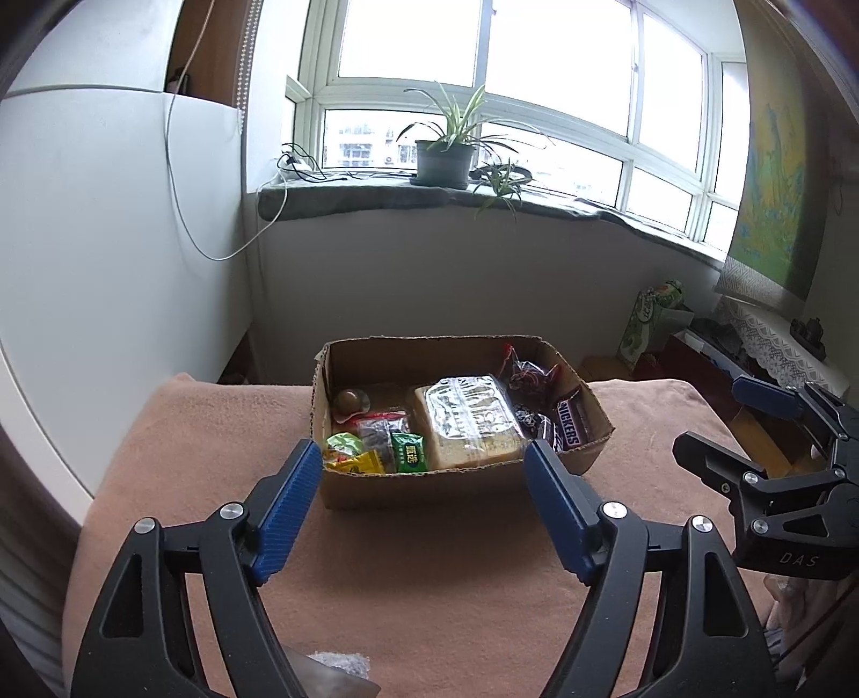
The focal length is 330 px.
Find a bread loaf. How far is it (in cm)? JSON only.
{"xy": [466, 415], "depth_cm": 29.5}
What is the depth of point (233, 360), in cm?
75.4
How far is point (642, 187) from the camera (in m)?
1.40
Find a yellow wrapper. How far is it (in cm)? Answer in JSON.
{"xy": [365, 464], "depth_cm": 25.2}
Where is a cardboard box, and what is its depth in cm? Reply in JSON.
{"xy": [389, 366], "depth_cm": 36.8}
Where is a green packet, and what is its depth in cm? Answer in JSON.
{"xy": [409, 456], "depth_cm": 25.8}
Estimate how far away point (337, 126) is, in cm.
114.3
